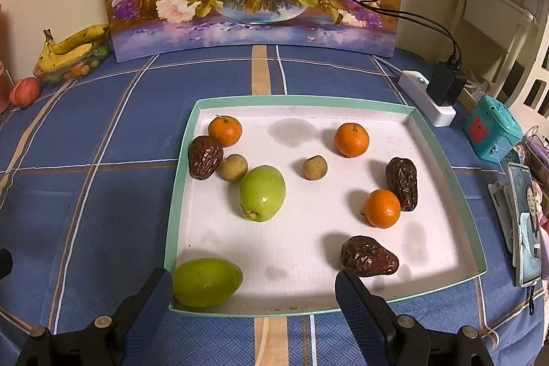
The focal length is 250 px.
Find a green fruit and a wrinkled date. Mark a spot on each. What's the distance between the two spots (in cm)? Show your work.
Green fruit: at (263, 189), depth ≈ 19.5 cm
Wrinkled date: at (400, 169), depth ≈ 21.0 cm
Gap in the image plane ≈ 13.7 cm
Depth gap = 21.0 - 19.5 = 1.5 cm
Distance = √(gap in the image plane² + depth gap²) = √(13.7² + 1.5²) = 13.8 cm
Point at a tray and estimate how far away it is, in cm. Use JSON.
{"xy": [285, 257], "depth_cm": 20.2}
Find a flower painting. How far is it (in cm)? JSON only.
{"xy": [213, 1], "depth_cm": 33.6}
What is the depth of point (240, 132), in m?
0.254
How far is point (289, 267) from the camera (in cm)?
19.8
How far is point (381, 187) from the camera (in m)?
0.235
